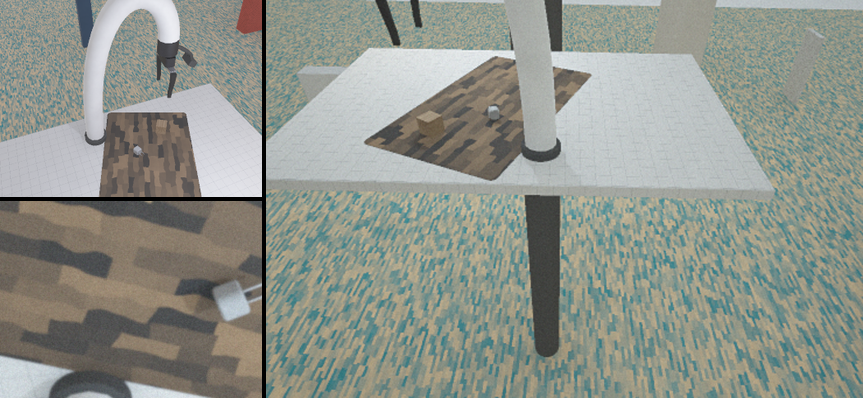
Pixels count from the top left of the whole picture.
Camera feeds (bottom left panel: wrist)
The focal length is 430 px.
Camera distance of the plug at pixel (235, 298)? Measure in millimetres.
roughly 359mm
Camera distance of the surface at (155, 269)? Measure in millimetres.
roughly 370mm
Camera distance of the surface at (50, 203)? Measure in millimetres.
roughly 330mm
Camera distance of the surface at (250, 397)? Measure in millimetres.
roughly 470mm
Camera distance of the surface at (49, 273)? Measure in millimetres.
roughly 369mm
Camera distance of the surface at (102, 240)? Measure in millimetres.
roughly 351mm
